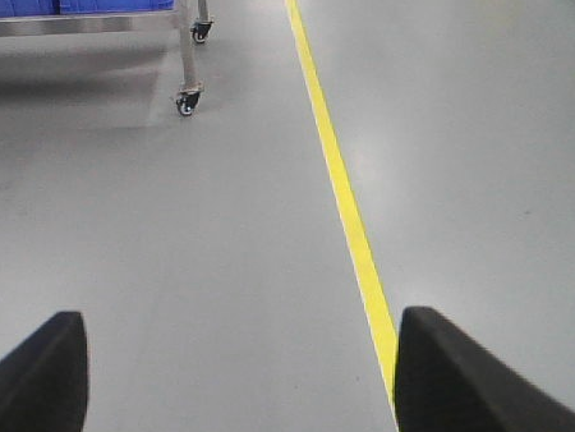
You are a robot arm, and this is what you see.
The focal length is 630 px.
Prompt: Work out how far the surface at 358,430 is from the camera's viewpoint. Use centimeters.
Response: 126.0 centimeters

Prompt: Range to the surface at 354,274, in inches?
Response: 63.9 inches

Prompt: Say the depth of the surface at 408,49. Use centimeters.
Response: 280.3 centimeters

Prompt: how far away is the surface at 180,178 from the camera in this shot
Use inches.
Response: 78.9 inches

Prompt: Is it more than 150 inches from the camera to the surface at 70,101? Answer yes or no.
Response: No

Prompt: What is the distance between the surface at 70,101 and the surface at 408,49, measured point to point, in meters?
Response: 1.461 meters

